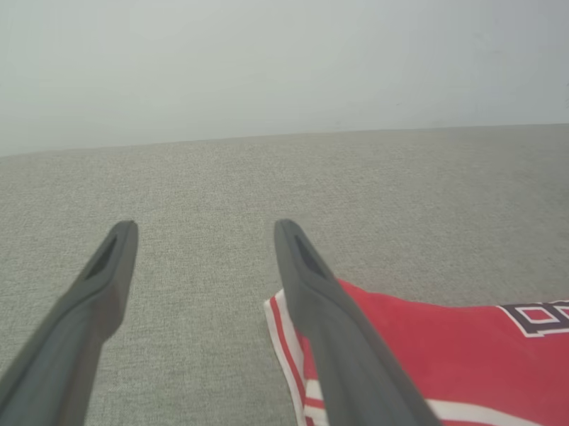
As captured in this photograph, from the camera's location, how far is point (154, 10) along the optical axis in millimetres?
479

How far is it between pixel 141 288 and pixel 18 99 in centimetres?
48.4

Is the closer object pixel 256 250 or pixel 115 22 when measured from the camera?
pixel 256 250

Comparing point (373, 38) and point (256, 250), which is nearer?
point (256, 250)

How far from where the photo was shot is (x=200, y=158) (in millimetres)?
397

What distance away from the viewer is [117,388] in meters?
0.175

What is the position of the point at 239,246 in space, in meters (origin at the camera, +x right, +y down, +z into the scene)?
(-0.035, 0.026, 0.272)

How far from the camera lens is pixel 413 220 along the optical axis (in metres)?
0.318

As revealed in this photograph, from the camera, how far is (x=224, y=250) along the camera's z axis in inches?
10.47

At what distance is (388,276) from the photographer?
0.263 metres

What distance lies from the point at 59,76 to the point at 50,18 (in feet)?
0.272

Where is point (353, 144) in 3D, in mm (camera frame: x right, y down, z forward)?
(85, -86, 455)

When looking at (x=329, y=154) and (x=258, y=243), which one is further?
(x=329, y=154)

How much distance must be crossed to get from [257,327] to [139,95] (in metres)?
0.473

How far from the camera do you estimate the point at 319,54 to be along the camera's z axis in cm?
58.7

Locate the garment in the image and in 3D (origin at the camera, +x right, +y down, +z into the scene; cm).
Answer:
[511,359], at (12.2, 8.0, 21.0)

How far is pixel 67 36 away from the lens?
0.463 m

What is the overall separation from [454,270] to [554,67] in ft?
2.195
